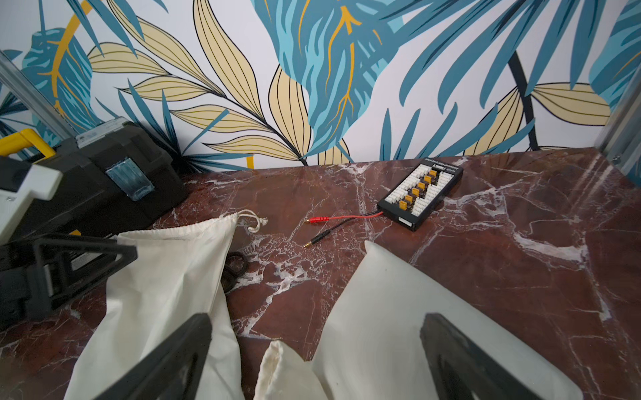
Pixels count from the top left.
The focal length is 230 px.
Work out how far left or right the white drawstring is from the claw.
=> 10.6 centimetres to the left.
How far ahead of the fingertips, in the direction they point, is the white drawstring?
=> 30.2 centimetres.
